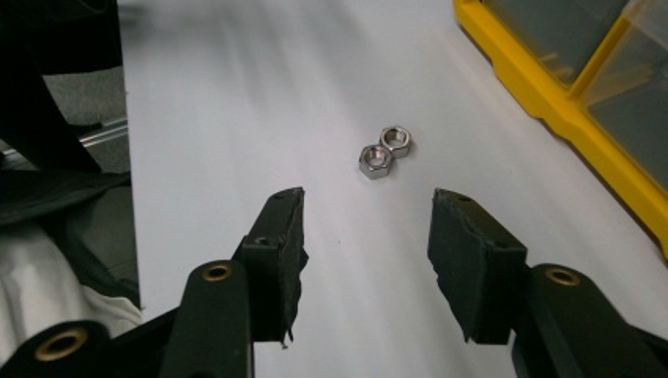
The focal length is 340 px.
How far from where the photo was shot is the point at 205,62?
31.8 cm

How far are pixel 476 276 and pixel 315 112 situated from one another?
0.736 ft

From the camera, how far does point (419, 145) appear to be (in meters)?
0.250

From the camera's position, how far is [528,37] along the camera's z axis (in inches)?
9.59

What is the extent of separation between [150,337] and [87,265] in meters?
0.314

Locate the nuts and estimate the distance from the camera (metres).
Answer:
[386,151], 0.234 metres

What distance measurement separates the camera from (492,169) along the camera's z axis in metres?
0.234

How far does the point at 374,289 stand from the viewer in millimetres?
204

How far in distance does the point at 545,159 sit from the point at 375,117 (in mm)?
123

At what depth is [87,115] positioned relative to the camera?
1.110 meters

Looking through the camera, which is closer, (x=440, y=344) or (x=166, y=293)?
(x=440, y=344)

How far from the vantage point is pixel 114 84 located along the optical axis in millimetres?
1171

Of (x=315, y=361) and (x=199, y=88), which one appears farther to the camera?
(x=199, y=88)

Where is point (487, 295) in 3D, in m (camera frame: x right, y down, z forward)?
(0.031, 0.022, 0.070)

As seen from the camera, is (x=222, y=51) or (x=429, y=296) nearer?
(x=429, y=296)

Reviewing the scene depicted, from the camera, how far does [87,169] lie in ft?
1.530

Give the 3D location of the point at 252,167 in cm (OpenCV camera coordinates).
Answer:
(-6.1, -1.6, 25.7)

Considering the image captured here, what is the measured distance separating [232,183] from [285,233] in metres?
0.189
